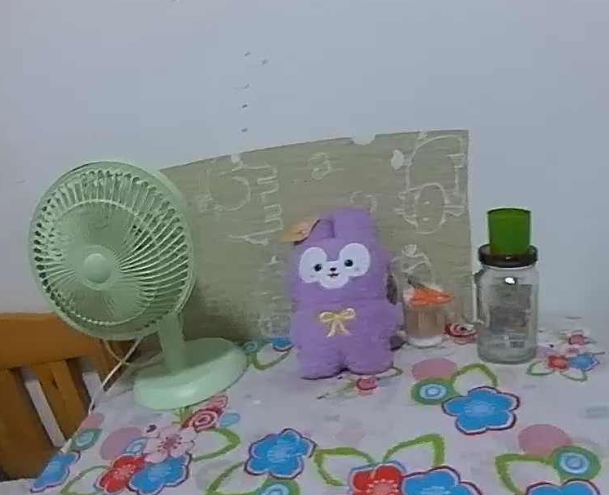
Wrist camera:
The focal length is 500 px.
So which is further, the spot at 420,265 or the spot at 597,472?
Answer:
Measured from the camera, the farther of the spot at 420,265 and the spot at 597,472 is the spot at 420,265.
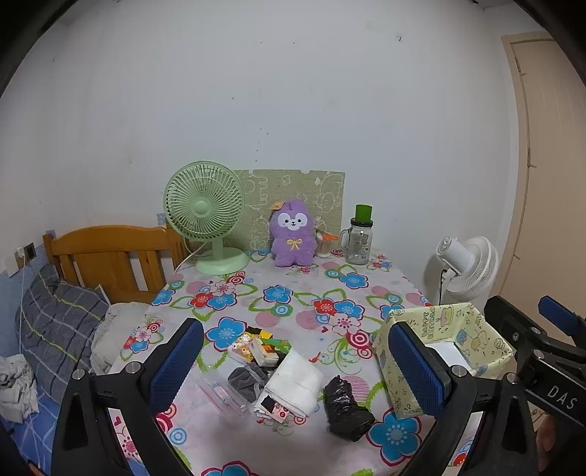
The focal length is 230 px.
So which is further, the spot at 190,395 or the spot at 450,328?
Answer:
Measured from the camera, the farther of the spot at 190,395 and the spot at 450,328 is the spot at 450,328.
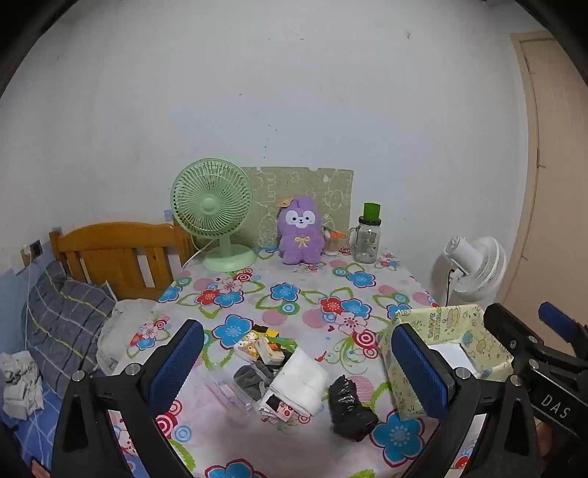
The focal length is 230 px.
So which is further, the spot at 332,446 or the spot at 222,169?
Answer:
Measured from the camera, the farther of the spot at 332,446 and the spot at 222,169 is the spot at 222,169.
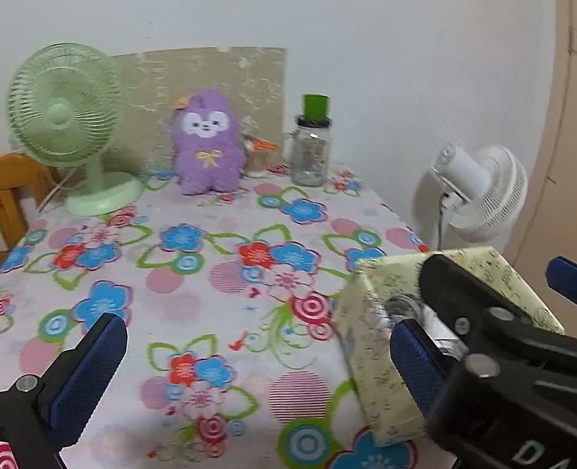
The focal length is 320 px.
So which is further, the spot at 225,52 or the spot at 256,284?
Answer:
Measured from the camera, the farther of the spot at 225,52 and the spot at 256,284 is the spot at 225,52.
